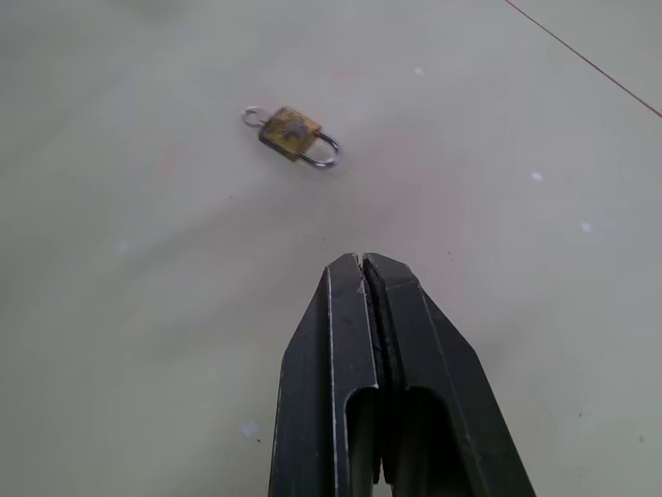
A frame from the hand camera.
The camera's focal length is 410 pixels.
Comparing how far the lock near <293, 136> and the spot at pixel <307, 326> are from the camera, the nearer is the spot at pixel <307, 326>.
